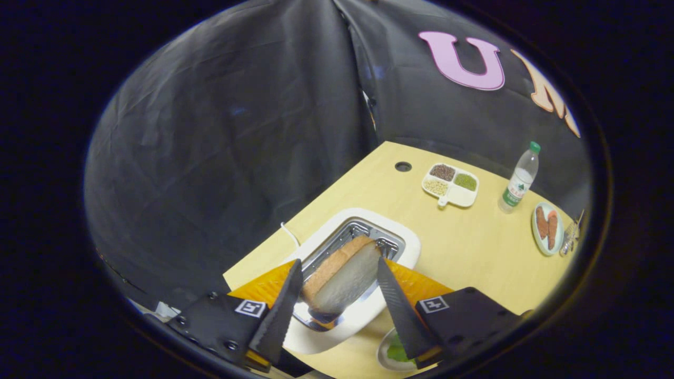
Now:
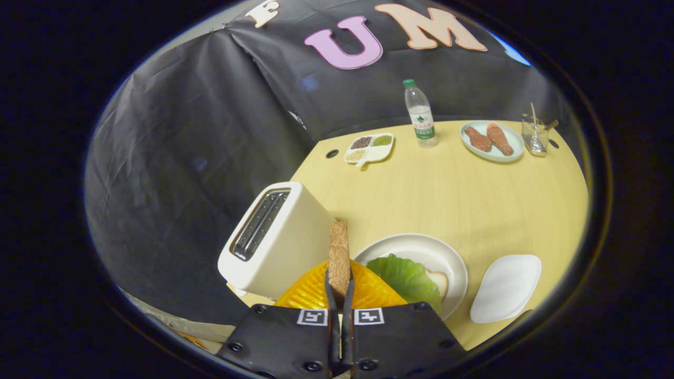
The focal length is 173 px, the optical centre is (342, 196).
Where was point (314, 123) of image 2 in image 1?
[390, 120]
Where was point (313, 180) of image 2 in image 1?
[376, 192]
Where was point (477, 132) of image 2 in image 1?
[543, 216]
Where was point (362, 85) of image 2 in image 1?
[467, 105]
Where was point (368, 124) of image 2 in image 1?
[444, 147]
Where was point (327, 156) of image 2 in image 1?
[396, 166]
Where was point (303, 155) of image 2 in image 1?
[360, 148]
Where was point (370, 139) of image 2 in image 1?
[454, 172]
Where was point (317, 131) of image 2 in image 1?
[388, 129]
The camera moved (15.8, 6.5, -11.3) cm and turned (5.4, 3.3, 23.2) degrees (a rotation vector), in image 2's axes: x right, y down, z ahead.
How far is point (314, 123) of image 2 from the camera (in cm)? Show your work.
Match in image 1: (390, 120)
Lens distortion: too large to triangulate
Depth ≈ 79.6 cm
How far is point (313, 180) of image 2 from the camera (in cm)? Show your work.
Match in image 1: (376, 192)
Lens distortion: small
Without the rotation = (376, 192) rotated by (-5.4, -3.3, -23.2) degrees = (365, 197)
Parallax in x = 365 − 313 = 52 px
Pixels from centre = 365 − 342 = 23 px
Depth = (focal length × move right − pixels from centre × move ahead) ÷ parallax = (173 × 15.8 − 23 × (-11.3)) ÷ 52 = (2733.4 − (-259.9)) ÷ 52 = 2993.3 ÷ 52 = 57.6 cm
